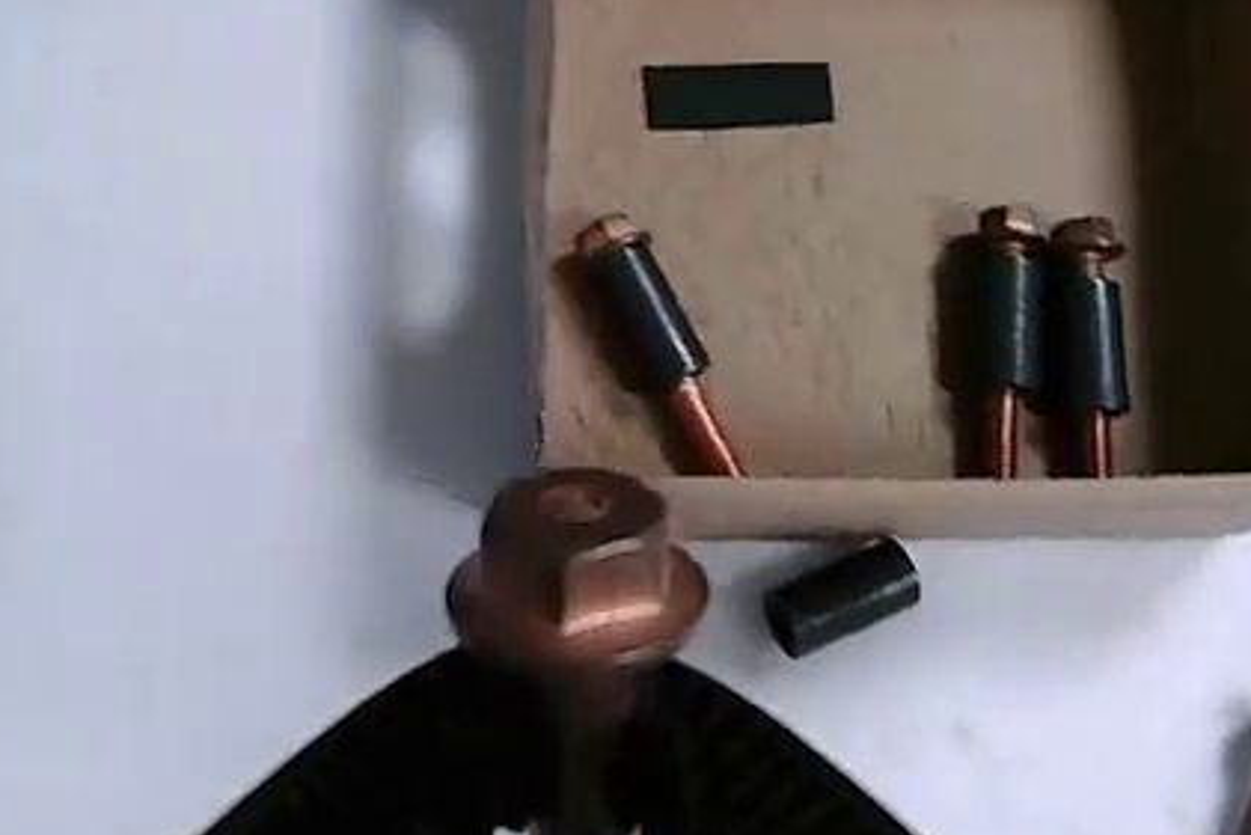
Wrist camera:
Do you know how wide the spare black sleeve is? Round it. 2 centimeters
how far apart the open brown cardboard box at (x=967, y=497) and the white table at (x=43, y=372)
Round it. 21 centimeters
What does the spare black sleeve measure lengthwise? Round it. 4 centimeters
